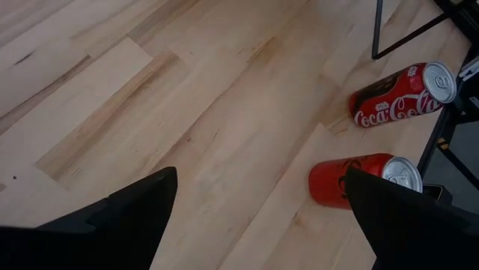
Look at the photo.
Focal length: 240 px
How wide do my fingers need to spread to hold the Coca-Cola can at (413, 92)? (in centimeters) -> Approximately 6.0 cm.
